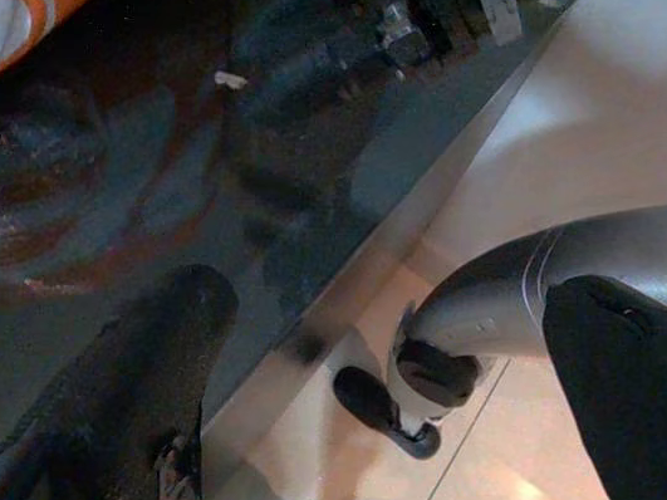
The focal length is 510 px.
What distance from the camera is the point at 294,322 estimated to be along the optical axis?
224mm

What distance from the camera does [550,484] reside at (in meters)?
0.748

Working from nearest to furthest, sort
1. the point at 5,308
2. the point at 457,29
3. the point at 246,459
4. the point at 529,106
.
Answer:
1. the point at 457,29
2. the point at 5,308
3. the point at 529,106
4. the point at 246,459

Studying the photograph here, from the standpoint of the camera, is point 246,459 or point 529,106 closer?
point 529,106

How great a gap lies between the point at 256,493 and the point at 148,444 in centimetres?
74.0

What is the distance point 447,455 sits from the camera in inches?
30.13

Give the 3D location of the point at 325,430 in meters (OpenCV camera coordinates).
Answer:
(-0.012, 0.275, 0.774)

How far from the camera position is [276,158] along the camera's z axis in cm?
25.2

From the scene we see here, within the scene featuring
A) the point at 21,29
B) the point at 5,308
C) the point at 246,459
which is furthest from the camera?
the point at 246,459

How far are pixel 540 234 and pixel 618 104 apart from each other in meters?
0.208

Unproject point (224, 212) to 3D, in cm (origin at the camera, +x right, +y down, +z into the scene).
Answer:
(-5.1, -1.7, 24.0)

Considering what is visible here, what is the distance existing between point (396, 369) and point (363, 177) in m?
0.294

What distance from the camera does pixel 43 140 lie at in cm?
25.5

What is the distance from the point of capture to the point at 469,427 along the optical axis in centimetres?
77.8

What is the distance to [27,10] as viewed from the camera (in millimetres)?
258

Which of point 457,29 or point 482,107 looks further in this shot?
point 482,107

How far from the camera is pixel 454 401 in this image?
451 millimetres

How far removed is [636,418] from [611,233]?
0.270 m

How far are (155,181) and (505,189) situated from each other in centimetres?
49.1

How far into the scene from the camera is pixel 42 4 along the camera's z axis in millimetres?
261

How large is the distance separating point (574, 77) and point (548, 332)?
459 mm

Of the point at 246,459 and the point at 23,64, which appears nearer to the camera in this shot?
the point at 23,64

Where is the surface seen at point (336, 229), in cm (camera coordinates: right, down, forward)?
(0.1, -1.0, 24.0)
